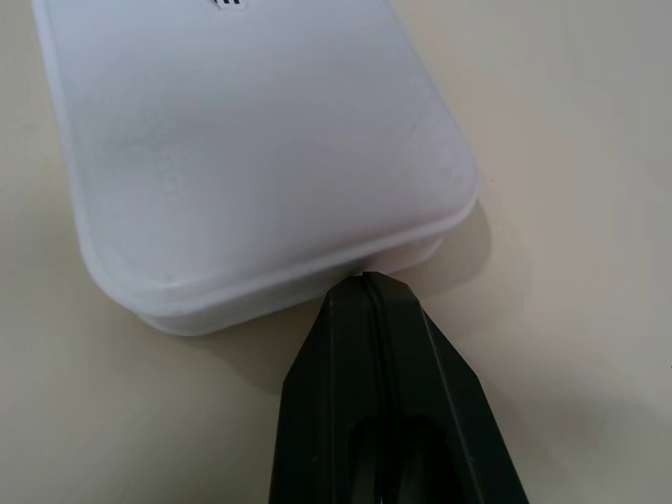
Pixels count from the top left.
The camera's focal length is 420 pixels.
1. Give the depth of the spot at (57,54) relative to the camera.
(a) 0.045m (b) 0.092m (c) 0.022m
b
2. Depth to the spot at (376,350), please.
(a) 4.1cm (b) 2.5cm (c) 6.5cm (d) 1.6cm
c
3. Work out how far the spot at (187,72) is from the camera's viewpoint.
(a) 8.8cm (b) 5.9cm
a
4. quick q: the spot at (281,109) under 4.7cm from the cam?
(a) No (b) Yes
a
